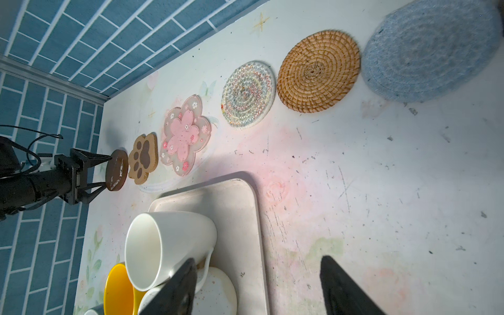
[request] Would the hand remain short of the cream-white cup seen at 168,237 following a 110 mm forward move along its axis? True or false?
[reply] false
[request] What lateral offset separates the pale blue knit round seen at 434,42 from the gripper's fingertips? In mm, please. Answer in a sentence.
[reply] The left-right offset of the pale blue knit round seen at 434,42 with respect to the end effector is 183 mm right.
[request] Which way, and how far, should the hand shift sideways to be centered on the woven rattan round seen at 321,66? In mm, please. Answer in a sentence.
[reply] With respect to the gripper tips, the lateral displacement of the woven rattan round seen at 321,66 is 90 mm right.
[request] Along the hand's up/down axis, how far is the woven rattan round seen at 321,66 from the gripper's pointing line? In mm, please. Answer in a sentence.
[reply] In the gripper's frame, the woven rattan round seen at 321,66 sits relative to its pointing line, up or down, at 90 mm up.
[request] The cream-white cup seen at 168,237 right of the gripper? True or false?
[reply] false
[request] What distance along the pointing axis separates the jaws from the woven rattan round seen at 321,66? In mm, please. Answer in a sentence.
[reply] Along the gripper's pointing direction, the woven rattan round seen at 321,66 lies ahead of the fingertips by 205 mm.
[request] Given the gripper's current pointing direction, how far ahead of the fingertips is the pale blue knit round seen at 434,42? In mm, please. Answer in a sentence.
[reply] In the gripper's forward direction, the gap from the tips to the pale blue knit round seen at 434,42 measures 149 mm.
